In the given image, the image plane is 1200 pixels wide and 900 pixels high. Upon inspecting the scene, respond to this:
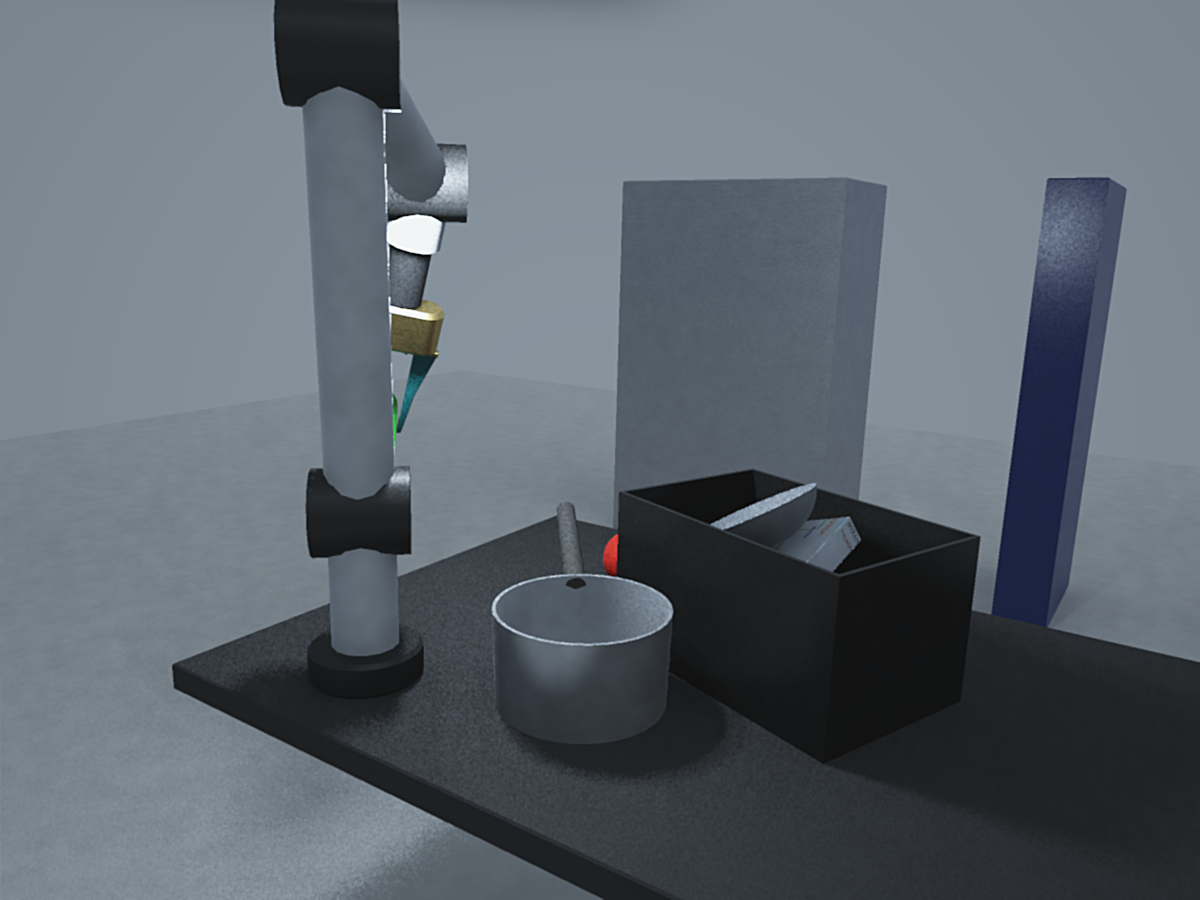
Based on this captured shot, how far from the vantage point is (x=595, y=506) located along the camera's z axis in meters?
3.680

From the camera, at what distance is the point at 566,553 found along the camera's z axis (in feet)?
3.263

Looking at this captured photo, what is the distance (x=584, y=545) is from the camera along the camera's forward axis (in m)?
1.333

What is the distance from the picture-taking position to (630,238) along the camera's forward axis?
3.164 metres

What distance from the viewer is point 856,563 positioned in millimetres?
984

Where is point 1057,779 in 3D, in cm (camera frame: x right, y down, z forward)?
(38.5, 27.7, 77.5)

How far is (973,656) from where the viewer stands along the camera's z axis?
100.3 cm

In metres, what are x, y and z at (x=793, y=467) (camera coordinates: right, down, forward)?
(0.624, 0.056, 2.973)

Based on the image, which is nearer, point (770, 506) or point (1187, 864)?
point (1187, 864)

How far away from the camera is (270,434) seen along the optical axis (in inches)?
189.99

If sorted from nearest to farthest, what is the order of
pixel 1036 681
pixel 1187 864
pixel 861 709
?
1. pixel 1187 864
2. pixel 861 709
3. pixel 1036 681

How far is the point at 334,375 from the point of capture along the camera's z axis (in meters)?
0.814

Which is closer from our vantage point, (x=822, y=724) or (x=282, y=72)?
(x=282, y=72)

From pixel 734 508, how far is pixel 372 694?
0.462 m

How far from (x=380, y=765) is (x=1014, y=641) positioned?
0.709 meters

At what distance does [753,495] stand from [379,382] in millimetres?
482

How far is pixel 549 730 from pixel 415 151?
562 millimetres

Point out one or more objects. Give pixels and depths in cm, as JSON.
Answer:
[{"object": "bowl", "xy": [773, 520], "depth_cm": 88.2}]
